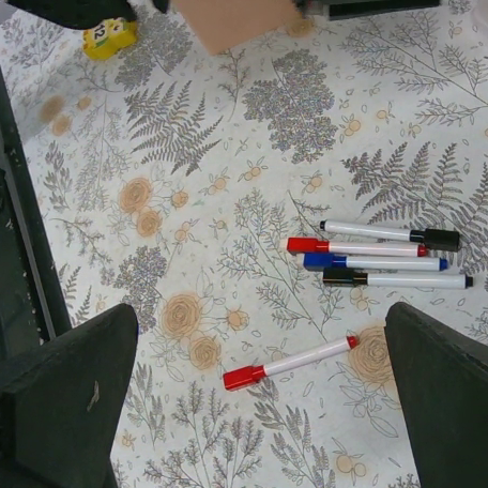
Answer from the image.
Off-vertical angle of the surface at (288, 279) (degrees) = 90
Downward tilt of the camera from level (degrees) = 57
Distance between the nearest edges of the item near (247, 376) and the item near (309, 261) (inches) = 2.0
